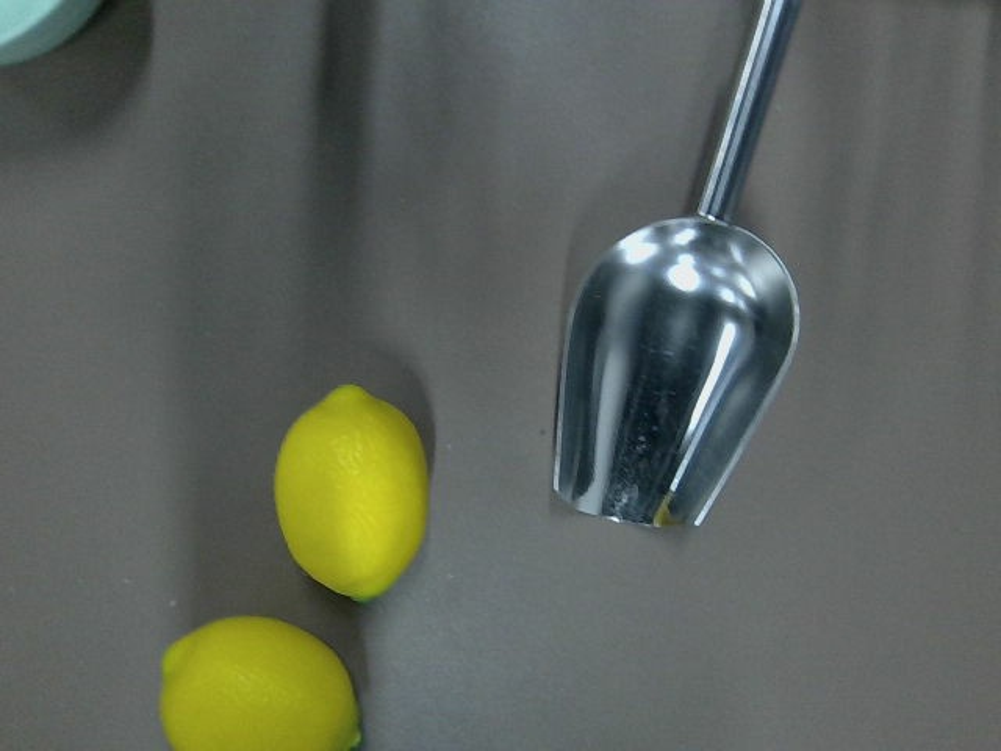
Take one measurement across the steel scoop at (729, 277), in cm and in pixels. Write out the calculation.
Actual span ≈ 7.7 cm
Endpoints: (640, 229), (798, 315)
Apparent span = √((798 - 640)² + (315 - 229)²) = 180 px
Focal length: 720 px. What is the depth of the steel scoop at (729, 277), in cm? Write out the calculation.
Depth = focal length × actual span / apparent span = 720 × 7.7 / 180 = 30.8 cm
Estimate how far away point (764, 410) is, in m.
0.325
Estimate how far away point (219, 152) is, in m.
0.336
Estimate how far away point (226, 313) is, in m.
0.342
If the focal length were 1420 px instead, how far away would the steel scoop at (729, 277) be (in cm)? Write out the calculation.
Depth = focal length × actual span / apparent span = 1420 × 7.7 / 180 = 60.7 cm
